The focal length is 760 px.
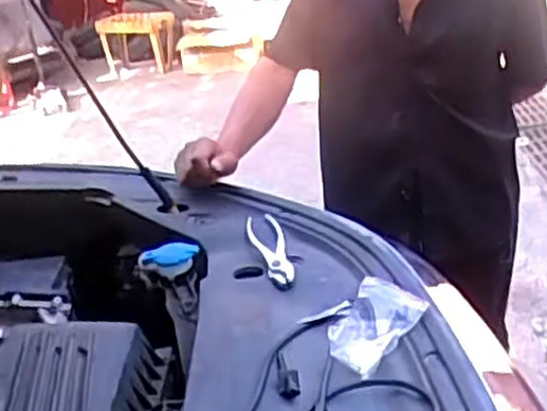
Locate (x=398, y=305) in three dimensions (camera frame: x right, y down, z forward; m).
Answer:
(0.140, 0.111, 0.862)

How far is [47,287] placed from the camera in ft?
3.911

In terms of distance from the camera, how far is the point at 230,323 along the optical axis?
2.979ft

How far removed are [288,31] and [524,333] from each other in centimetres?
172.1

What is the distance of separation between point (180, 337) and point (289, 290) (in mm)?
184

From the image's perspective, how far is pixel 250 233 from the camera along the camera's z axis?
1113 millimetres

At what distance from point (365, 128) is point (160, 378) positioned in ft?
2.011

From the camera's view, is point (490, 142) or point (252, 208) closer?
point (252, 208)

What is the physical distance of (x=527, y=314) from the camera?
9.232 feet

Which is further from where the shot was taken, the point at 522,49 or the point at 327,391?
the point at 522,49

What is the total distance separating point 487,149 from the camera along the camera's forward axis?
1432 millimetres

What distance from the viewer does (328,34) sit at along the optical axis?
1.406m

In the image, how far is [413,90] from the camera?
4.522 feet

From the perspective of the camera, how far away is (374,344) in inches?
32.27

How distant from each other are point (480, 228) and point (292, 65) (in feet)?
1.586

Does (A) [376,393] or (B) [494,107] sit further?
(B) [494,107]

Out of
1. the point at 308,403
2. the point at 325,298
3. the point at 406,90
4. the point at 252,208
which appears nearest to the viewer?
the point at 308,403

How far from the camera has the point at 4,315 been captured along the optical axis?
1157mm

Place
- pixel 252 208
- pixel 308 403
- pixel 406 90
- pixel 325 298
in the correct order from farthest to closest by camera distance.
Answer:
pixel 406 90
pixel 252 208
pixel 325 298
pixel 308 403

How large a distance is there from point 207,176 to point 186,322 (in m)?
0.257

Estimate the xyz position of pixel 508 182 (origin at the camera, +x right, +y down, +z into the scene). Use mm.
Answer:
(447, -44, 1447)

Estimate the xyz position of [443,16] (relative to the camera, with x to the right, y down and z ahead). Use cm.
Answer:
(30.0, -33.2, 131.7)

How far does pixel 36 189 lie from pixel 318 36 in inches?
22.68
